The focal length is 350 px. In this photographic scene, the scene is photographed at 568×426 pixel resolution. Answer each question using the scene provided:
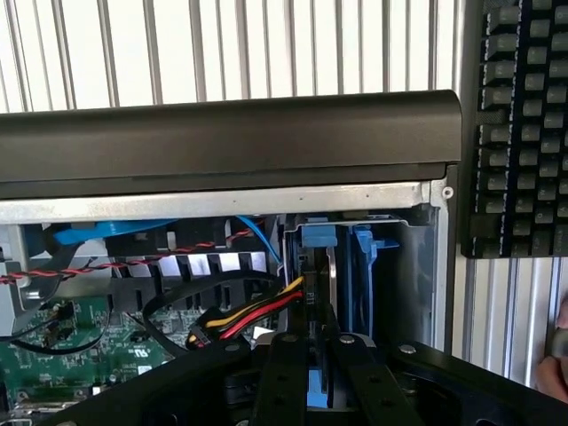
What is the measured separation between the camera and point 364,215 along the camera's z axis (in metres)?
0.156

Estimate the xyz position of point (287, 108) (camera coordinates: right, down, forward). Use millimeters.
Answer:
(1, -45, 145)

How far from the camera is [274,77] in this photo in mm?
308

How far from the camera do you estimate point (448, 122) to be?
0.464 ft

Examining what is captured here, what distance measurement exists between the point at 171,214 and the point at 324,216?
0.234ft

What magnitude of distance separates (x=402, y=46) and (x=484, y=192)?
143 millimetres

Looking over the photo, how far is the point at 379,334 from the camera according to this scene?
8.74 inches

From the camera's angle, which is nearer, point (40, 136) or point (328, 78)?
point (40, 136)

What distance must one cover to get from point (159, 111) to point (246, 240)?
99 millimetres

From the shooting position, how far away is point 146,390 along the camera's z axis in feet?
0.261

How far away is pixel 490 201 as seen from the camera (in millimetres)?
283

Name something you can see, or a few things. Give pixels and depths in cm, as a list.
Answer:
- keyboard [524, 124]: 27.3 cm
- disk [320, 277]: 17.3 cm
- open computer case [223, 133]: 14.4 cm

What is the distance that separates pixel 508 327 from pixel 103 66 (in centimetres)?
45.5

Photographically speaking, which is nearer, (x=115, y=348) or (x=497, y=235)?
(x=497, y=235)

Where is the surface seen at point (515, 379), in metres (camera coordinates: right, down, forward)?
(0.235, 0.165, 0.351)

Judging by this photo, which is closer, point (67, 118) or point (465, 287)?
point (67, 118)

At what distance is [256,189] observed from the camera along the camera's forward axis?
14.8cm

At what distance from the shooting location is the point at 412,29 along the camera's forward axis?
30.0 cm
